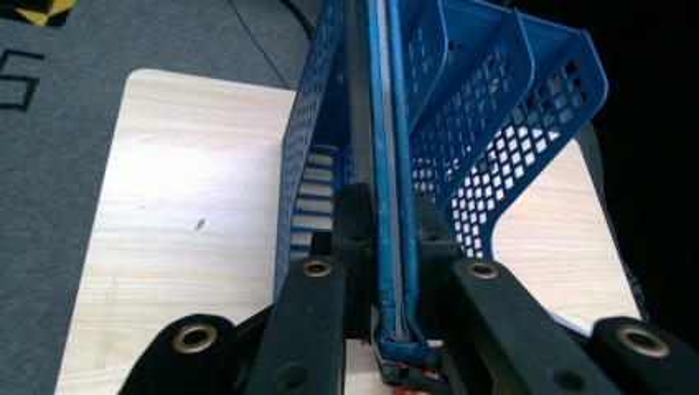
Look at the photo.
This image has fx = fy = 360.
**How far from the camera would you say the rack @ (495,124) is?**
about 12.9 in

**Could you estimate how far pixel (225,84) is from the camera?**
about 20.2 in

**Figure out whether pixel (228,83) or pixel (152,242) is nearer the camera.**
pixel (152,242)

**Give me the direct distance from pixel (228,83) to the rack @ (495,124).**
about 14.7 in

**Need the closer of pixel (469,112) and pixel (168,106) to the camera.**
pixel (469,112)

